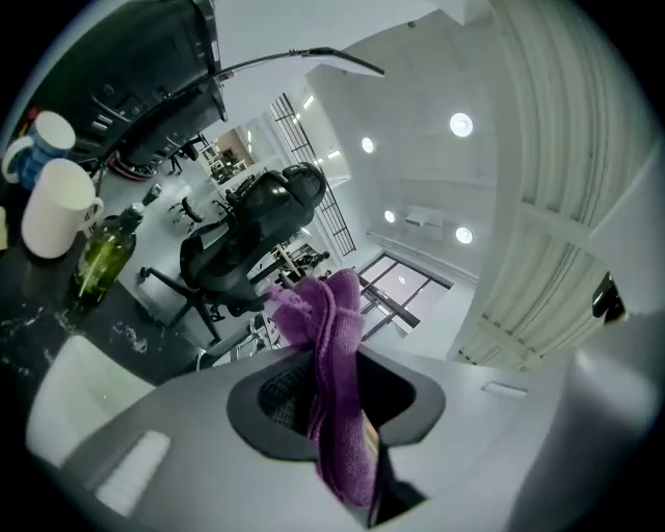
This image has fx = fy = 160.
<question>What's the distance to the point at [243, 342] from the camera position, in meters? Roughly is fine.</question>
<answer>0.2 m</answer>
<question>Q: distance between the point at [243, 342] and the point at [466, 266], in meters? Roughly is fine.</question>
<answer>5.9 m</answer>
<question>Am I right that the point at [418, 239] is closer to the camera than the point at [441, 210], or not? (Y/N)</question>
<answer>N</answer>
